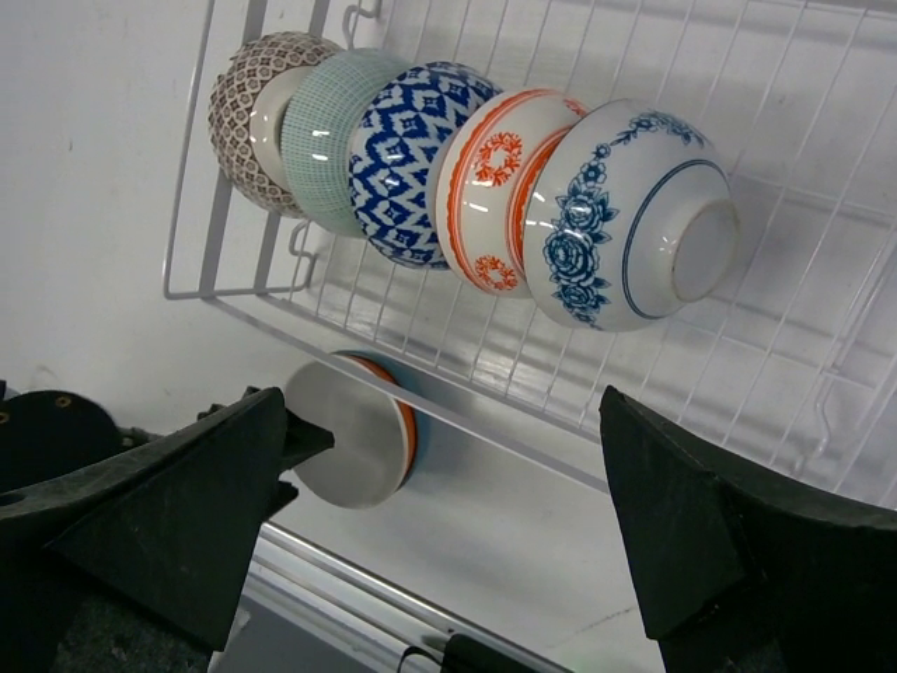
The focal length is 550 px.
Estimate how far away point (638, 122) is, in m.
0.241
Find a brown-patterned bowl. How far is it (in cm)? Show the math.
Position in the image: (250, 97)
Opposite edges: (246, 197), (284, 32)
Apparent size = sqrt((284 - 246)^2 + (197 - 32)^2) = 169 px
True size: about 10.1 cm
Depth = focal length * true size / apparent size = 550 * 10.1 / 169 = 32.9 cm
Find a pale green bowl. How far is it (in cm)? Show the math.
Position in the image: (328, 104)
Opposite edges: (311, 218), (359, 49)
Apparent size = sqrt((359 - 311)^2 + (218 - 49)^2) = 176 px
True size: about 9.6 cm
Depth = focal length * true size / apparent size = 550 * 9.6 / 176 = 30.0 cm
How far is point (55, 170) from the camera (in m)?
0.593
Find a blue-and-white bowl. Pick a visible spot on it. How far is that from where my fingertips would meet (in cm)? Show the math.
Where the fingertips would meet: at (439, 402), depth: about 14.9 cm
Blue-and-white bowl: at (412, 118), depth: about 26.9 cm
Forward = object depth - fingertip depth = 26.9 - 14.9 = 12.0 cm
Right of the fingertips: about -1.7 cm
Down from the fingertips: about -12.4 cm
Straight-line distance = sqrt(forward^2 + right^2 + down^2) = sqrt(12.0^2 + (-1.7)^2 + (-12.4)^2) = 17.3 cm
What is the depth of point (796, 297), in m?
0.327
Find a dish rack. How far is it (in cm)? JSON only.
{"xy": [777, 368], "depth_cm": 33.6}
